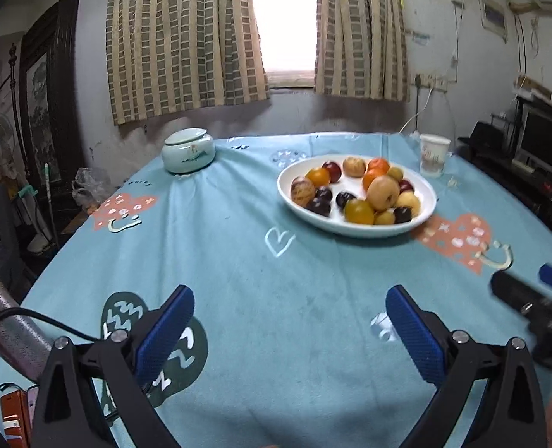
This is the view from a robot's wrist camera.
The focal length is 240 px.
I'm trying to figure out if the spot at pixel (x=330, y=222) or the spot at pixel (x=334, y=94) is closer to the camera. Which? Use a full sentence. Of the spot at pixel (x=334, y=94) and the spot at pixel (x=330, y=222), the one nearer the lens is the spot at pixel (x=330, y=222).
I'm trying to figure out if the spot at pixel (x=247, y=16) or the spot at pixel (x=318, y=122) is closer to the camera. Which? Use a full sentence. Of the spot at pixel (x=318, y=122) and the spot at pixel (x=247, y=16), the one nearer the lens is the spot at pixel (x=247, y=16).
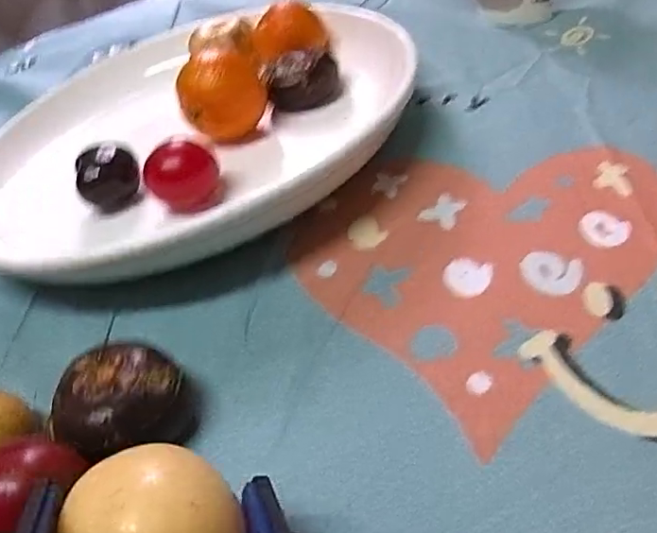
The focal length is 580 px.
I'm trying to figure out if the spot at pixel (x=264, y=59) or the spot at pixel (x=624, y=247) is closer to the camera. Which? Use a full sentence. Of the spot at pixel (x=624, y=247) and the spot at pixel (x=264, y=59), the one nearer the lens is the spot at pixel (x=624, y=247).
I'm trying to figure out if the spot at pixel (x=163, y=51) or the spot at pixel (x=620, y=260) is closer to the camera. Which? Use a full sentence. Of the spot at pixel (x=620, y=260) and the spot at pixel (x=163, y=51), the one nearer the lens is the spot at pixel (x=620, y=260).
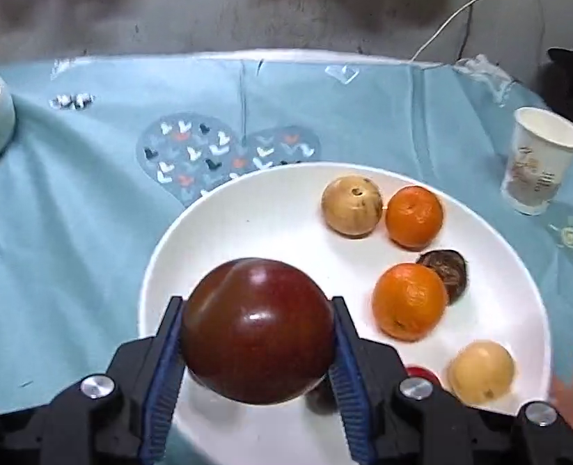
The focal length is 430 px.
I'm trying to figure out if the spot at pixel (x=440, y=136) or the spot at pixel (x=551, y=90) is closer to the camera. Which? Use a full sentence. Of the spot at pixel (x=551, y=90) and the spot at pixel (x=440, y=136), the one nearer the lens is the spot at pixel (x=440, y=136).
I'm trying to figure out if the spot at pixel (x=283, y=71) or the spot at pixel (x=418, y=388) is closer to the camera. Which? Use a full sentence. Of the spot at pixel (x=418, y=388) and the spot at pixel (x=283, y=71), the one nearer the lens is the spot at pixel (x=418, y=388).
